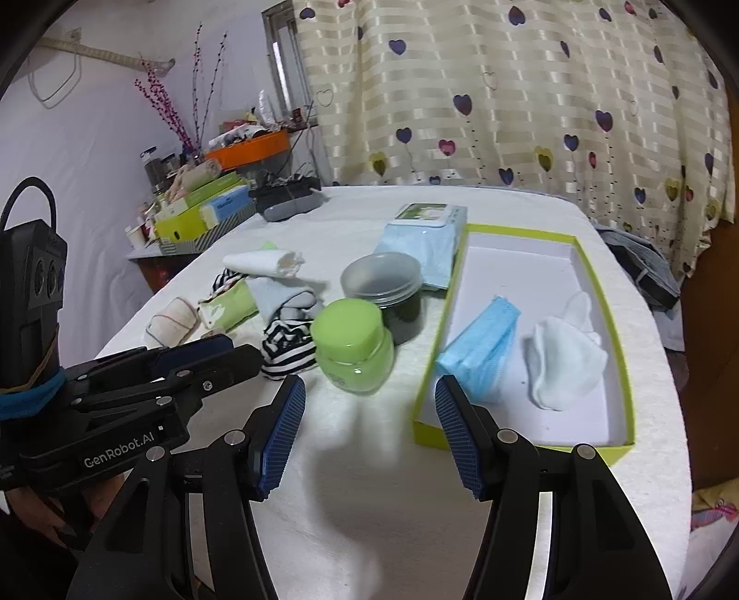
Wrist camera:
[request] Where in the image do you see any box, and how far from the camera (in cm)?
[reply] [430, 434], 16.1 centimeters
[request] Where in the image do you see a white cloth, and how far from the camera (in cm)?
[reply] [564, 365], 14.9 centimeters
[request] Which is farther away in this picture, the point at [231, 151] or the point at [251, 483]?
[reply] The point at [231, 151].
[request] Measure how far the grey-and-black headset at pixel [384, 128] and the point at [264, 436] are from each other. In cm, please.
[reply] Not in this picture.
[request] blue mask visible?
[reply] Yes.
